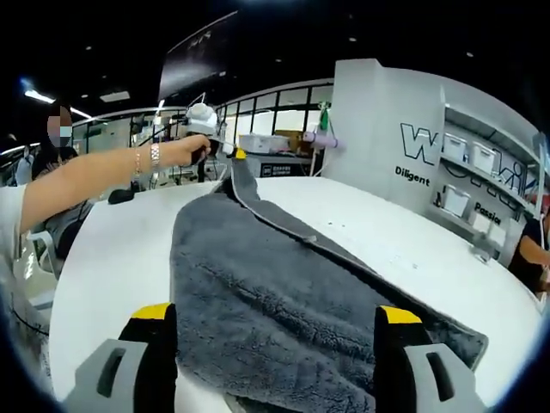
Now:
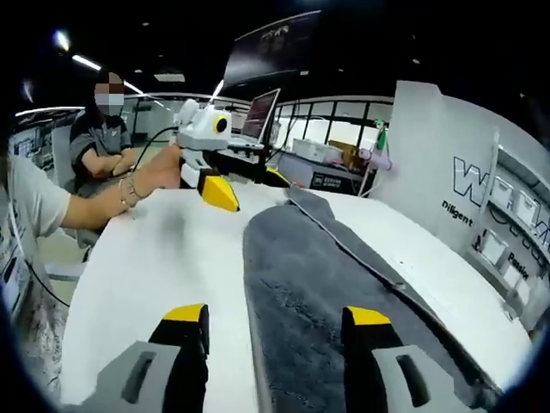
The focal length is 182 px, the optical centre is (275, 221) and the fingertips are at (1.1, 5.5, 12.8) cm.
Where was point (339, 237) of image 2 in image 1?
[260, 211]
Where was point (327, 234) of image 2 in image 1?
[248, 210]
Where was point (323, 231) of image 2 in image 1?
[245, 208]
